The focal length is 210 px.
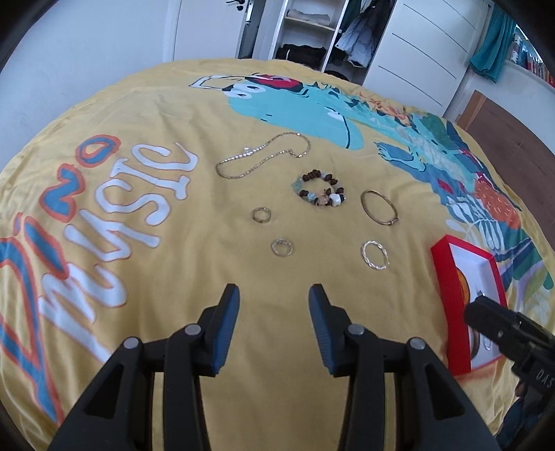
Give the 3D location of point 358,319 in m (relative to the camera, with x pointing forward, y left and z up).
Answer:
(0.183, -0.081, -0.082)

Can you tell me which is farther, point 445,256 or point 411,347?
point 445,256

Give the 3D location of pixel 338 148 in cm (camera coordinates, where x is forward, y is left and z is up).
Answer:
(36.2, -11.9, 16.0)

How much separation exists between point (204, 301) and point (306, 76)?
0.947 meters

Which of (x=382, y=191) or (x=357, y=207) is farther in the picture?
(x=382, y=191)

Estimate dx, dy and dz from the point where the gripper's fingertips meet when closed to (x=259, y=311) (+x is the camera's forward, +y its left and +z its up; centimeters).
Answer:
(3.8, 1.2, -2.9)

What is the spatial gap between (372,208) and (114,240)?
0.328 meters

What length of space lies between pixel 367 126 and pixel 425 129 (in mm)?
588

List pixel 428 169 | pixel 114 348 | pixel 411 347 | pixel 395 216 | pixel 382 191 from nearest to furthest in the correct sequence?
1. pixel 411 347
2. pixel 114 348
3. pixel 395 216
4. pixel 382 191
5. pixel 428 169

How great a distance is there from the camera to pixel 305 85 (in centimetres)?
59.9

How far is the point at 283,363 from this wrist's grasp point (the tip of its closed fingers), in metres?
0.068

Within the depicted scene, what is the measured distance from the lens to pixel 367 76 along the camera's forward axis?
1055 mm

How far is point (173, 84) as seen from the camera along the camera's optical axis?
1.449 feet

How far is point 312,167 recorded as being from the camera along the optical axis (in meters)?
0.304

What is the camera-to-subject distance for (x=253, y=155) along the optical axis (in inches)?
11.62

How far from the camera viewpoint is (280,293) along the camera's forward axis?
183 millimetres

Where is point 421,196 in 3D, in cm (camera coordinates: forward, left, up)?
(34.6, -29.2, 7.4)

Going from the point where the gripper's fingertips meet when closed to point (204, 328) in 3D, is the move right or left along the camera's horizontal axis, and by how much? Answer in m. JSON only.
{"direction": "left", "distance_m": 0.029}

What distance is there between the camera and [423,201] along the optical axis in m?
0.337

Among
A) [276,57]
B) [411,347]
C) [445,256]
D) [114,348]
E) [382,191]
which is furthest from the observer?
[276,57]

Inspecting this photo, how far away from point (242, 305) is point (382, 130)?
1.951ft

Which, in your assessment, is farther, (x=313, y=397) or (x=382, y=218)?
(x=382, y=218)

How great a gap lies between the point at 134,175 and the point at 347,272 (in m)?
0.279

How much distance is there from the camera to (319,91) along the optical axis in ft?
1.904

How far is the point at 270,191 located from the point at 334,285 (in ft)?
0.445

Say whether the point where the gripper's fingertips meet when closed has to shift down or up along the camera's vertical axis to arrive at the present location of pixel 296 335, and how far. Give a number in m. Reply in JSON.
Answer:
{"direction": "down", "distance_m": 0.050}

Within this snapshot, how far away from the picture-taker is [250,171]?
0.898 feet
